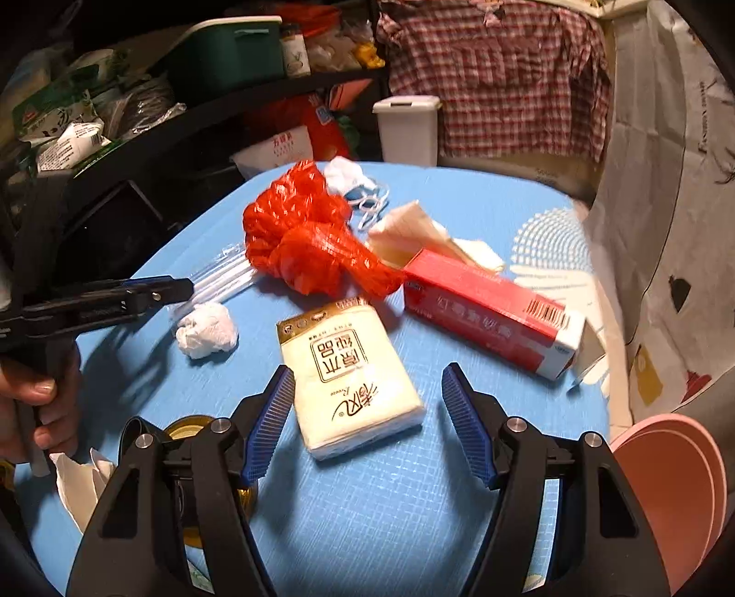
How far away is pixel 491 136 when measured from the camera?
81.2 cm

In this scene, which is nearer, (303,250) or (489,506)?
(489,506)

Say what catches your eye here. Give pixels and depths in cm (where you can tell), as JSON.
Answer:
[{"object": "crumpled tissue", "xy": [207, 330], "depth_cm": 15.5}, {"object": "red carton", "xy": [487, 307], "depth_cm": 13.1}, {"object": "white bin", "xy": [407, 128], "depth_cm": 74.6}, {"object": "pink basin", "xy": [671, 482]}, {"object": "gold lid", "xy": [189, 425], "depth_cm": 12.8}, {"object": "red net bag", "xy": [303, 239]}]

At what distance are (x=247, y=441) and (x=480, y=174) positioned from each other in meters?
0.361

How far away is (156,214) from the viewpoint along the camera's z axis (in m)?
0.407

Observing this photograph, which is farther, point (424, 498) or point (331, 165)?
point (331, 165)

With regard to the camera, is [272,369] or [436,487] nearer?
[436,487]

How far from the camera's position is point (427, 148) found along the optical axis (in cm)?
79.2

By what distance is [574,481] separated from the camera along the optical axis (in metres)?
0.052

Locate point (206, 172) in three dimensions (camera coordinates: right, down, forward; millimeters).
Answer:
(-318, -256, 452)

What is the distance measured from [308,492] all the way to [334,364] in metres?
0.064

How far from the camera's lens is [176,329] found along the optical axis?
0.617 ft

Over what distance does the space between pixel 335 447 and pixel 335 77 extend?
785 millimetres

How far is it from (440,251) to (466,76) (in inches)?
37.49

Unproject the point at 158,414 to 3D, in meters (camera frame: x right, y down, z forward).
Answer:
(-0.139, 0.075, 0.138)

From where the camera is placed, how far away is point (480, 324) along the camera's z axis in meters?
0.140

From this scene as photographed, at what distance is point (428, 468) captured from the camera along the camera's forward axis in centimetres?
11.0

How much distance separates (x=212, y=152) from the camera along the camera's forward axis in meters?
0.475
